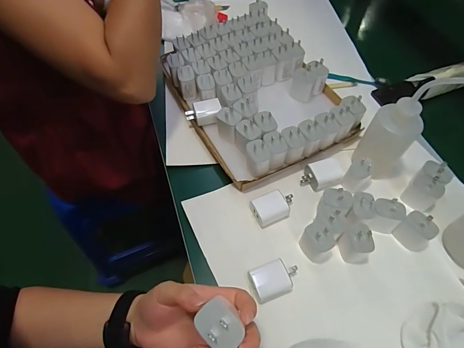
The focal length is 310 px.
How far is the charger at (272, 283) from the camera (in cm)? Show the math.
Edge pixels: (251, 287), (297, 268)
Actual size ≈ 6.4 cm
Apparent size = √((297 - 251)² + (287 - 268)²) = 50 px
Depth = focal length · actual size / apparent size = 310 · 6.4 / 50 = 39.7 cm
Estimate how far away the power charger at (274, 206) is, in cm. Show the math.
Edge pixels: (252, 213), (293, 195)
Actual size ≈ 6.7 cm
Apparent size = √((293 - 252)² + (213 - 195)²) = 45 px
Depth = focal length · actual size / apparent size = 310 · 6.7 / 45 = 46.2 cm
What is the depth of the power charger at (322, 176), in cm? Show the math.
Edge pixels: (299, 184), (342, 169)
Actual size ≈ 7.2 cm
Apparent size = √((342 - 299)² + (184 - 169)²) = 46 px
Depth = focal length · actual size / apparent size = 310 · 7.2 / 46 = 48.5 cm
